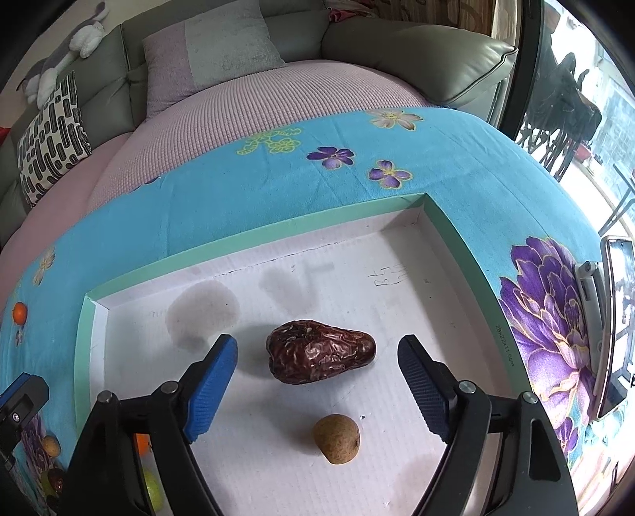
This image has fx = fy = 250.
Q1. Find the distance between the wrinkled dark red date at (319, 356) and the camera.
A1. Approximately 11.1 cm

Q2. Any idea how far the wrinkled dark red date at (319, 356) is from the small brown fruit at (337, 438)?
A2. Approximately 4.2 cm

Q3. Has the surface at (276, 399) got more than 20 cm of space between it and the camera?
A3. No

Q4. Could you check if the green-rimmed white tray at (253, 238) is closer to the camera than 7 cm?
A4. No

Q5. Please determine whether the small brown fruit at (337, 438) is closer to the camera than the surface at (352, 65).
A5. Yes

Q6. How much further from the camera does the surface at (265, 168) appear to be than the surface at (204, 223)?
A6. Approximately 3.6 cm

